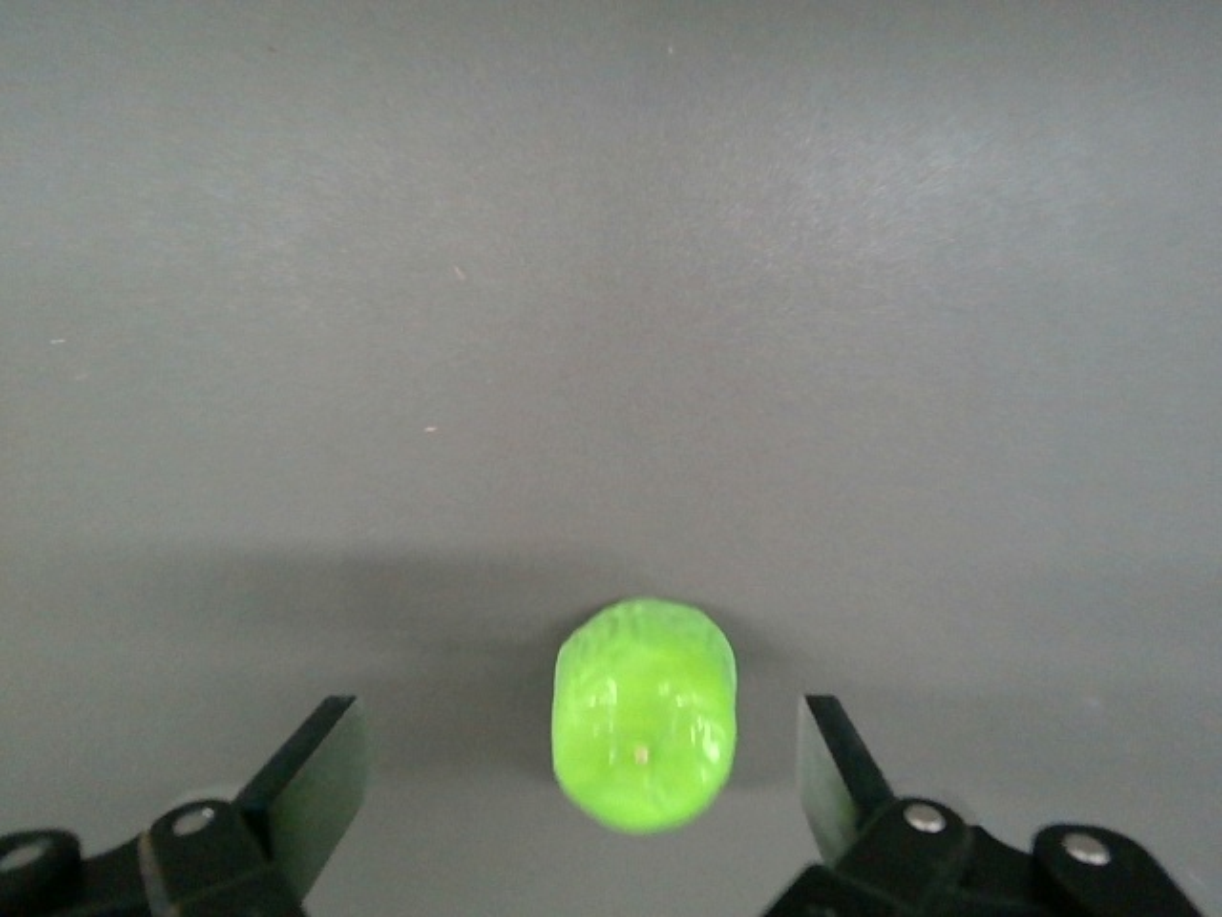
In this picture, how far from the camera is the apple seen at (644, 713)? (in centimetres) 24.1
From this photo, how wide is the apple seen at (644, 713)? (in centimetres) 6.3
